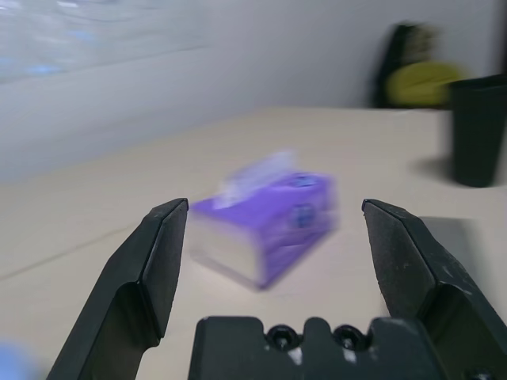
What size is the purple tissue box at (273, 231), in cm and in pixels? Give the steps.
Physical span ≈ 15.3 cm
Endpoints: (193, 255), (333, 214)
Span in pixels = √((333 - 193)² + (255 - 214)²) = 146 px
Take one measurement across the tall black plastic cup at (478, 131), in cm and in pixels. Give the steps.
Physical span ≈ 13.4 cm
Endpoints: (478, 79), (478, 187)
Span in pixels = 187 - 79 = 108 px
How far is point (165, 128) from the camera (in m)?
1.343
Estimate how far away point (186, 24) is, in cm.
129.5
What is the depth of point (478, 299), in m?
0.072
